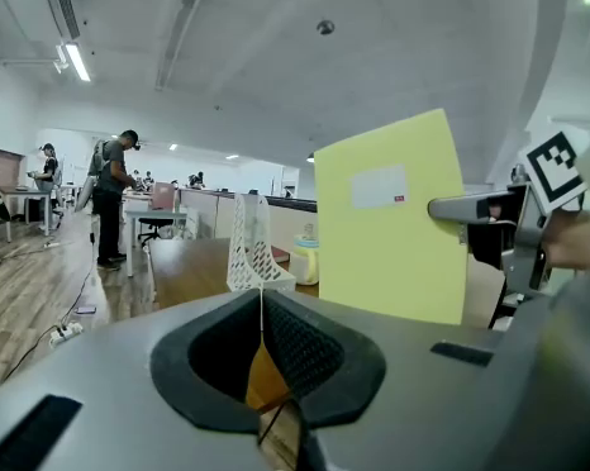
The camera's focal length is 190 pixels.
Input: Is the spot at pixel [214, 166] less than 200 centimetres from the camera?
Output: No
Input: How much distance separates the camera from the spot at pixel [320, 120]? Don't use digits.
Output: Five hundred thirty-eight centimetres
Input: Looking at this photo, is the spot at pixel [190, 33] or the spot at pixel [405, 184] farther from where the picture was taken?
Output: The spot at pixel [190, 33]
Input: Quick one: depth of the spot at pixel [338, 129]? Don't use digits.
Output: Five hundred eighty-seven centimetres
